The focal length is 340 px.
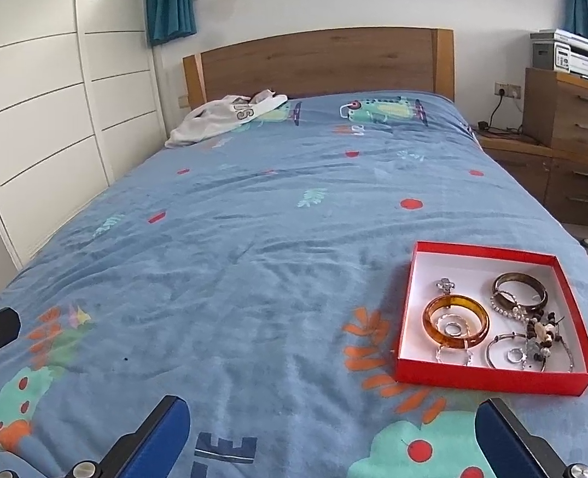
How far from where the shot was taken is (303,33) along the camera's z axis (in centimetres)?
167.8

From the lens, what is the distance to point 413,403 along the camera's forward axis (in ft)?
0.87

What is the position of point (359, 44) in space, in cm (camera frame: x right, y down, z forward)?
(31.9, -110.5, 164.0)

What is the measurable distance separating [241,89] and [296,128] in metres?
0.75

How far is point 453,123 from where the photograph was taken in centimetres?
130.7

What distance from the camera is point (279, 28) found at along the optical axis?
1717 mm

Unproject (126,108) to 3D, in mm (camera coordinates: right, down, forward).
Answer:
(-1009, -821, 1744)

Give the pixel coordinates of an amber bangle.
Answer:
(456, 318)

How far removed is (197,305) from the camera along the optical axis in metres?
0.44

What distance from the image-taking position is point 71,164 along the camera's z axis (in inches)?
53.39

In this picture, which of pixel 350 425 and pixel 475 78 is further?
pixel 475 78

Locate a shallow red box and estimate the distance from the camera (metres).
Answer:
(492,380), 0.246 metres

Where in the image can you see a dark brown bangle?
(519,292)

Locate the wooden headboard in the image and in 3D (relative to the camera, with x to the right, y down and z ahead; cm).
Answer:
(320, 60), at (11.8, -102.6, 172.8)

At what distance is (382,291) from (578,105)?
5.555 feet

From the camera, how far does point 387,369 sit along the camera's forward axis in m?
0.30

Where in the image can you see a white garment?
(221, 117)

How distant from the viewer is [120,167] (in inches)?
68.27

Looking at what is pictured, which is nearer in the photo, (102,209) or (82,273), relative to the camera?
(82,273)

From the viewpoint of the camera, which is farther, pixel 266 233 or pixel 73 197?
pixel 73 197

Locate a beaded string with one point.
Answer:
[541,336]

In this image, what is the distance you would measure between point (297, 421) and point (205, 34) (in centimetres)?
221.5

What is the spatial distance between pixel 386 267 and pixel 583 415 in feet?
1.02
